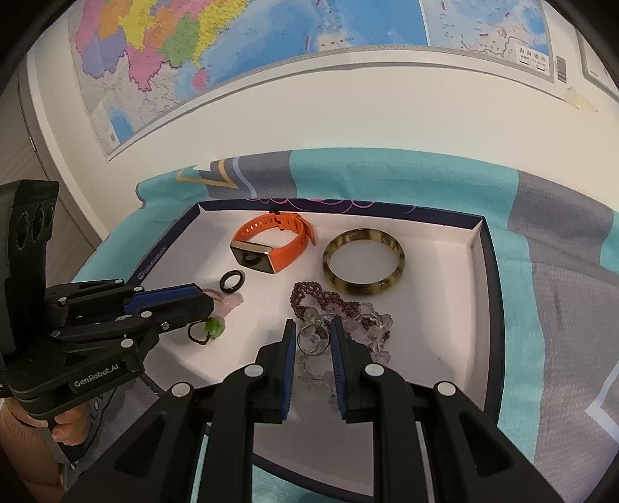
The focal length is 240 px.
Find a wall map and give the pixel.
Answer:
[271,43]

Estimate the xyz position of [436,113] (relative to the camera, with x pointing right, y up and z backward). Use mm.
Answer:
(119, 148, -168)

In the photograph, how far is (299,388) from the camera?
126 millimetres

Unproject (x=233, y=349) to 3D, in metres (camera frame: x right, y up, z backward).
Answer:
(-0.054, -0.056, -0.152)

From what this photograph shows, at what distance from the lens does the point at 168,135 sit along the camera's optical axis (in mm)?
315

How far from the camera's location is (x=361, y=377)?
7.6cm

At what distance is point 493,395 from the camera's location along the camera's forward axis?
7.5 centimetres

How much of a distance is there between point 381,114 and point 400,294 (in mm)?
177

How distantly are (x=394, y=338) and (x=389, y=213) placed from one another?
0.097 meters

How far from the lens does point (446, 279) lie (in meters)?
0.150

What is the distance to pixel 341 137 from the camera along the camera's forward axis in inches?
9.07

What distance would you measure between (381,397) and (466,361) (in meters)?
0.085

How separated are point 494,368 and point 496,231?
0.135 m

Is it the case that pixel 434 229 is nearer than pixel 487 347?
No

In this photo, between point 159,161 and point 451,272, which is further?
point 159,161

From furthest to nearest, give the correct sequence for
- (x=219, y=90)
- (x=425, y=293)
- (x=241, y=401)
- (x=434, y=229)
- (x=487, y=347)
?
(x=219, y=90) > (x=434, y=229) > (x=425, y=293) > (x=487, y=347) > (x=241, y=401)

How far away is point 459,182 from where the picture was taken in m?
0.189

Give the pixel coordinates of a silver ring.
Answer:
(312, 339)

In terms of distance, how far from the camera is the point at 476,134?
16.2 centimetres
